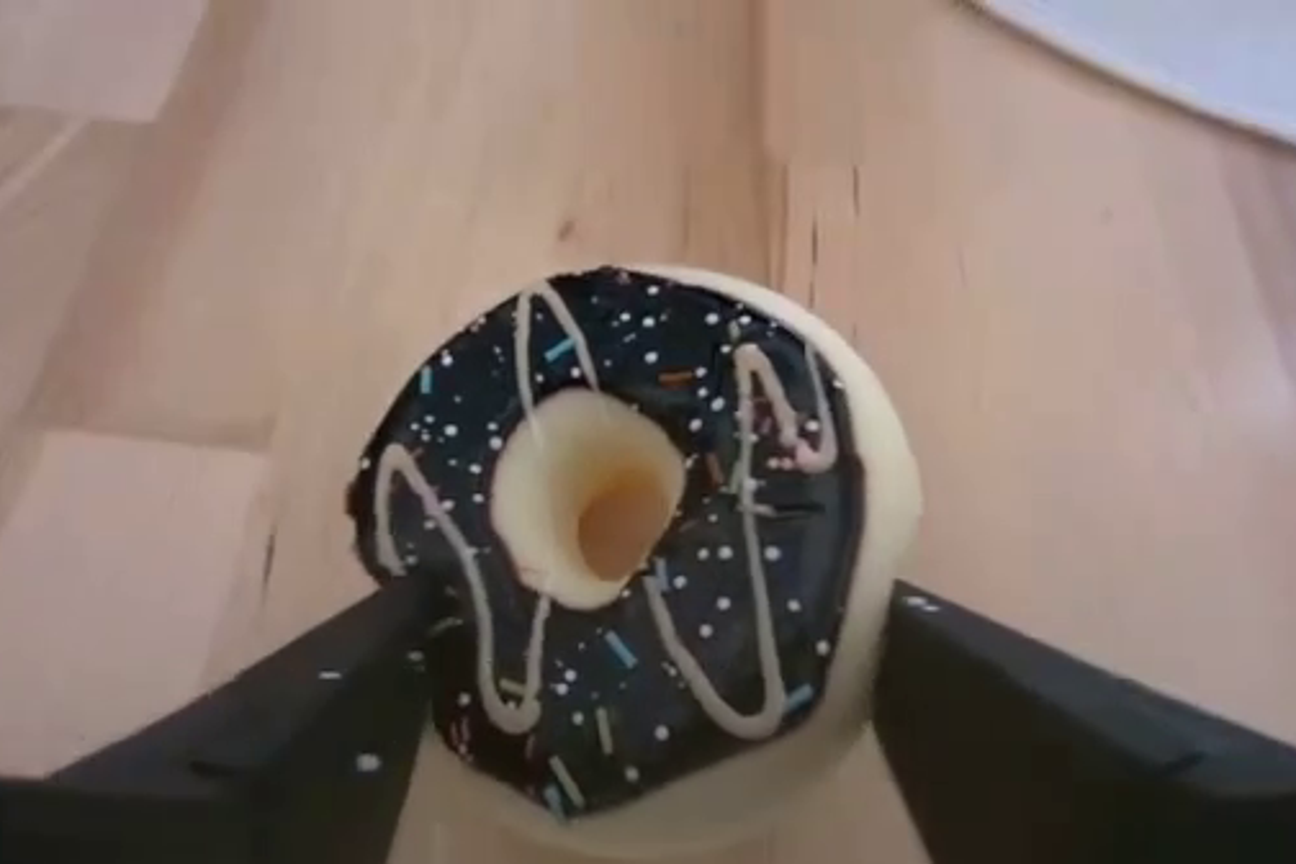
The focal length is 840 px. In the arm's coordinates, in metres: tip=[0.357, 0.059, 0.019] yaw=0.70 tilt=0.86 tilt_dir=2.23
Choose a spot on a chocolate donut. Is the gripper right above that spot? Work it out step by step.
Chocolate donut: at (633, 464)
Spot straight below the gripper: (654, 611)
Error right in the picture: about -0.004 m
Error up in the picture: about 0.015 m
Picture right, in the arm's axes = (cos(yaw), sin(yaw)) = (cos(0.70), sin(0.70)) = (0.765, 0.644)
Picture up, in the arm's axes = (-sin(yaw), cos(yaw)) = (-0.644, 0.765)
Move = error right * picture right + error up * picture up = -0.004 * (0.765, 0.644) + 0.015 * (-0.644, 0.765) = (-0.013, 0.009) m
Target = tip + move = (0.357, 0.059) + (-0.013, 0.009) = (0.344, 0.068) m
Distance to move = sqrt((-0.013)^2 + 0.009^2) = 0.016 m
Lined up (within 0.02 m)? 0.016 < 0.02, so yes
